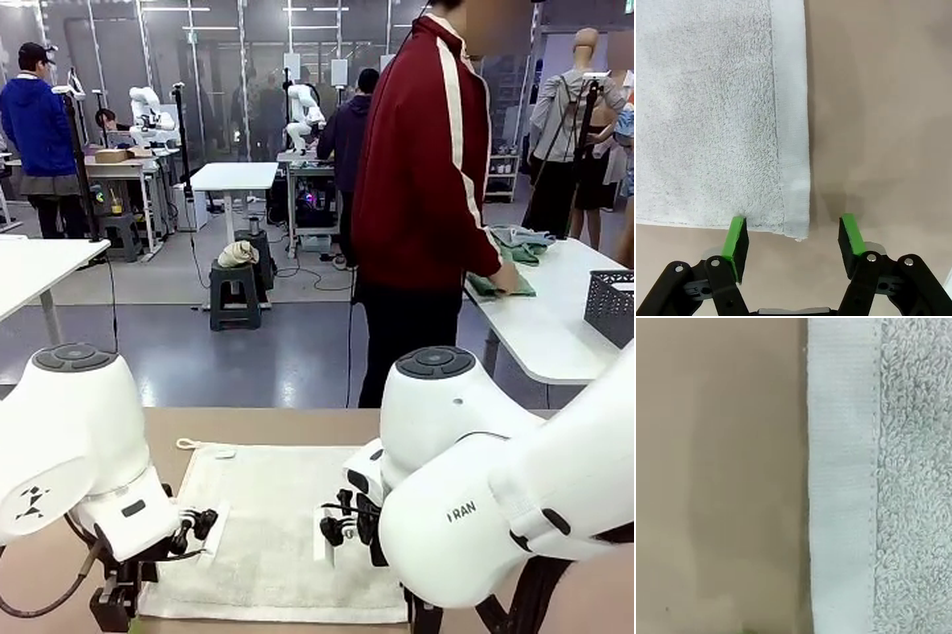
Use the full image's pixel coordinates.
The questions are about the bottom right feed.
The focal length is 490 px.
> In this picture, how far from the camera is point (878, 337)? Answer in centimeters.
roughly 11.7 cm
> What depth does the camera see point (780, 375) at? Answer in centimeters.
roughly 12.2 cm
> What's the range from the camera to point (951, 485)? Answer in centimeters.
roughly 12.8 cm
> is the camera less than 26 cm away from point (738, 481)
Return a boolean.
true
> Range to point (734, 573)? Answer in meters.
roughly 0.139 m
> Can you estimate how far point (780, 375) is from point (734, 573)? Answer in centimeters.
roughly 5.7 cm
